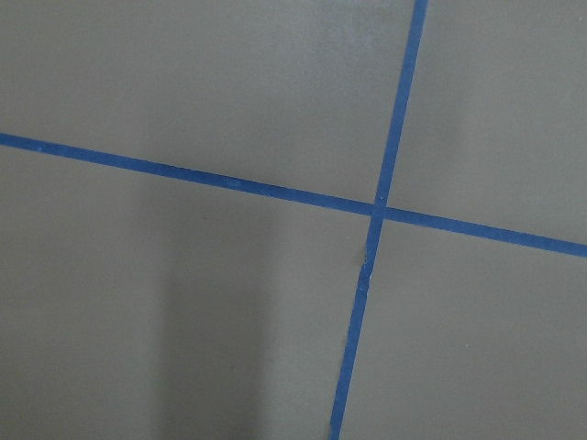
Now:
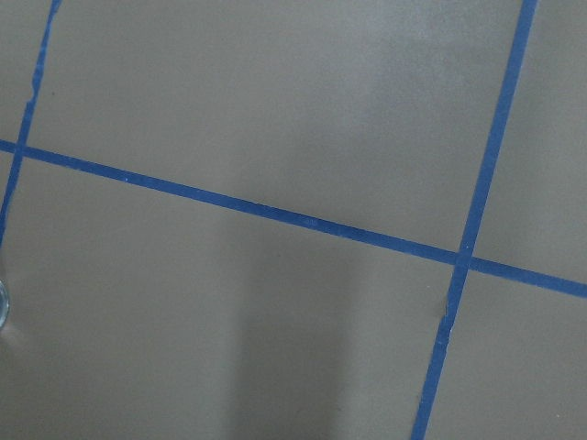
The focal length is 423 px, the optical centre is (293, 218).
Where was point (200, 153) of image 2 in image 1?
[117, 119]
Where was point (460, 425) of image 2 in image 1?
[383, 363]
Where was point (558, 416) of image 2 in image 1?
[466, 346]
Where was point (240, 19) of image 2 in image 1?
out of view
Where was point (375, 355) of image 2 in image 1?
[302, 306]
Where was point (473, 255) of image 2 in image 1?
[387, 205]
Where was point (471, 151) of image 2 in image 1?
[382, 108]
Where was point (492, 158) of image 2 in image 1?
[401, 113]
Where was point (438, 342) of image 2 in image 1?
[359, 288]
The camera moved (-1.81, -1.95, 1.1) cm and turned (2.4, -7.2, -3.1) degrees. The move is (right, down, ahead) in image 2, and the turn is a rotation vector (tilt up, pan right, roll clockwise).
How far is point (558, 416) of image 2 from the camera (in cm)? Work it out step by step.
Same point in image 1: (466, 346)
Lens distortion: small
Without the rotation = (466, 346) rotated by (-2.4, 7.2, 3.1) degrees = (526, 386)
Disparity in x = 526 − 558 = -32 px
Pixels from centre = 526 − 293 = 233 px
Depth = (focal length × move right − pixels from centre × move ahead) / disparity = (423 × (-1.81) − 233 × 1.1) / (-32) = (-765.63 − 256.3) / (-32) = -1021.93 / (-32) = 31.9 cm
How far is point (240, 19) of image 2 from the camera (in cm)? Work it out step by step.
Same point in image 1: out of view, so can't triangulate
Estimated depth ≈ 36.1 cm
